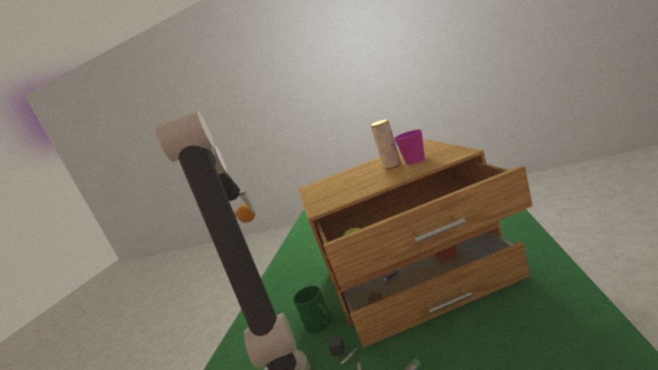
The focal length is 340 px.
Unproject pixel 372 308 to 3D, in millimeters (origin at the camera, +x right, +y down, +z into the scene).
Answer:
(100, 284, 770)

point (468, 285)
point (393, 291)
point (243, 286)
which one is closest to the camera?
point (243, 286)

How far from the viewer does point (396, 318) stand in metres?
0.786

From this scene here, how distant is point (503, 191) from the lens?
69.6 centimetres

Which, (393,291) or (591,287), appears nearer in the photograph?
(591,287)

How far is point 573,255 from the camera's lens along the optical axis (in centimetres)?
188.8

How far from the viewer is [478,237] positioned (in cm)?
99.4

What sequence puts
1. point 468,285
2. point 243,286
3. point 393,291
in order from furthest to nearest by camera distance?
point 393,291 > point 468,285 > point 243,286

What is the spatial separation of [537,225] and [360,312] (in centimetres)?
64.3

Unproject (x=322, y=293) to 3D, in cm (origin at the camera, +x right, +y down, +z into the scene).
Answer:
(-2.0, 34.7, 107.7)

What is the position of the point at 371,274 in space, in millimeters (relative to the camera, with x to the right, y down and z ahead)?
(109, 228, 850)

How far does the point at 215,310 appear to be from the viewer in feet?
8.779

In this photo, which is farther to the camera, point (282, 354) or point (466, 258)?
point (466, 258)

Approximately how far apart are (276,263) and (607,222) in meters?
2.043

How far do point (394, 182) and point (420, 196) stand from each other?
0.167 meters

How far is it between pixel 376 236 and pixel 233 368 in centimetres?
56.1

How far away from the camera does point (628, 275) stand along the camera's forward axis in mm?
1635

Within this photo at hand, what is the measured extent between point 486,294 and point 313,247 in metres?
0.761

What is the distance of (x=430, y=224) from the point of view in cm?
68.4

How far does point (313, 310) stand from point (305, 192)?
342mm

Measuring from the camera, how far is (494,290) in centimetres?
81.4

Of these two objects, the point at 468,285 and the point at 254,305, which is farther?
the point at 468,285

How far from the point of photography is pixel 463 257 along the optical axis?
983 millimetres
